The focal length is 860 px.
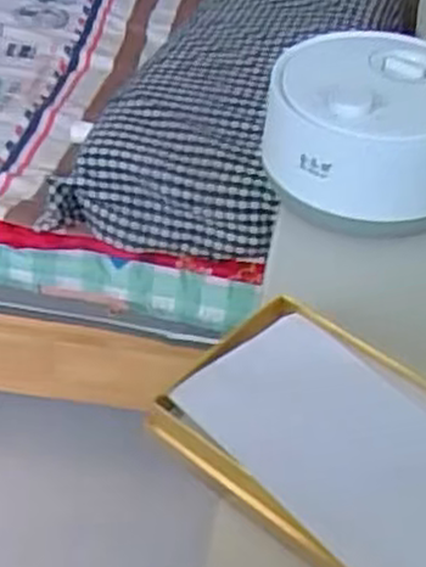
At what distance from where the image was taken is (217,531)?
168.0cm

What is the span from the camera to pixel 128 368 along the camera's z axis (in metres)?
1.452

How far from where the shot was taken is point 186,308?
1143 millimetres

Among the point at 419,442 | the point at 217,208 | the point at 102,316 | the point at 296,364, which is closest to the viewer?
the point at 419,442

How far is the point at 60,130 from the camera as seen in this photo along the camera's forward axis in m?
1.395

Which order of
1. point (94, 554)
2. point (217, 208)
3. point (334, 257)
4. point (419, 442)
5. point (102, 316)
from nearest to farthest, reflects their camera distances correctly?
point (419, 442) < point (334, 257) < point (217, 208) < point (102, 316) < point (94, 554)

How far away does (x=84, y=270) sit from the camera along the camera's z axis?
1.162 m

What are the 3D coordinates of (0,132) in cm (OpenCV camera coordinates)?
(-33.1, -23.5, 138.1)

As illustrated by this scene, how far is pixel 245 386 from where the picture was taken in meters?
0.658

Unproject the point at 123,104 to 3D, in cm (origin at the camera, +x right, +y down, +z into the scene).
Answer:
(-12.1, -24.4, 120.0)

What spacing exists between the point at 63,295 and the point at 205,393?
580 mm

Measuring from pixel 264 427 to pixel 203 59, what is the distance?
776 millimetres

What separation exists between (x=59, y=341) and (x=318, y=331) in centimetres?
84.6

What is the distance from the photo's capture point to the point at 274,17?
1343mm

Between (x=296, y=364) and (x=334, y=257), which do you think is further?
(x=334, y=257)

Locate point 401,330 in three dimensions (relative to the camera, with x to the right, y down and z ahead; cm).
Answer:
(19.5, 4.9, 87.7)

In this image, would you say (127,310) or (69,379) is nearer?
(127,310)

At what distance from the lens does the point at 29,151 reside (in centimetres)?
136.2

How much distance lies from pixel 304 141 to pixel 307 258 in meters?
0.121

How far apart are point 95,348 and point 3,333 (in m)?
0.159

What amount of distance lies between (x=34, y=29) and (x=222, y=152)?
70.9 cm

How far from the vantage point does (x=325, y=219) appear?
82.6 centimetres
